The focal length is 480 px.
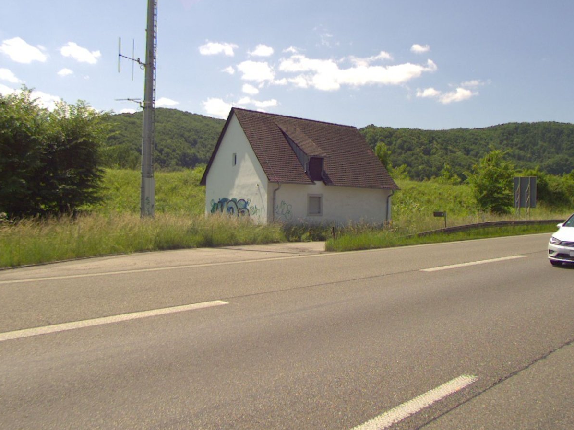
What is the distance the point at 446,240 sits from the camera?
71.9 feet

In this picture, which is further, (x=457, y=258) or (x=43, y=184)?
(x=43, y=184)

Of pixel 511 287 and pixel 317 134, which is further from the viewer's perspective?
pixel 317 134

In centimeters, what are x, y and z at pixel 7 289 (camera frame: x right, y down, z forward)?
(-513, 131, 843)

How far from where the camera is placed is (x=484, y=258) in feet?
46.1

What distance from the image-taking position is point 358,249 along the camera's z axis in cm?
1717

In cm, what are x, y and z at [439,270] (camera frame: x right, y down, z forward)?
(355, 123, 1149)

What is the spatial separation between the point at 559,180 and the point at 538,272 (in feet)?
151

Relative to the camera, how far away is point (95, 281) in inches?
367

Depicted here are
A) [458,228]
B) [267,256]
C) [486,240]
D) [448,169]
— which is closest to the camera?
[267,256]

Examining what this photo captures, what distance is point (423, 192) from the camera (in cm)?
4327

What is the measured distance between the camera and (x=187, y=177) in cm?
3666

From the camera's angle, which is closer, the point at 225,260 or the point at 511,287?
the point at 511,287

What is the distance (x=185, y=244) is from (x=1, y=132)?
787 cm

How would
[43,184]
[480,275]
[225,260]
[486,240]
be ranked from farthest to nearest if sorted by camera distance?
1. [486,240]
2. [43,184]
3. [225,260]
4. [480,275]

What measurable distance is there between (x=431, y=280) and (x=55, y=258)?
10209 millimetres

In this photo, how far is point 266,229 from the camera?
22741 mm

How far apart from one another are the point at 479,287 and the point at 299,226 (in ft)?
52.6

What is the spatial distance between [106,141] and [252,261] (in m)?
12.7

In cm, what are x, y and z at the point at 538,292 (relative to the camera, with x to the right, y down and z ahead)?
(431, 128, 859)

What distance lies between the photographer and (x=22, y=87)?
18.4 m

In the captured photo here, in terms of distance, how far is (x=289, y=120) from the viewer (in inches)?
1162

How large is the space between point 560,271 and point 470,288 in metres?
4.00
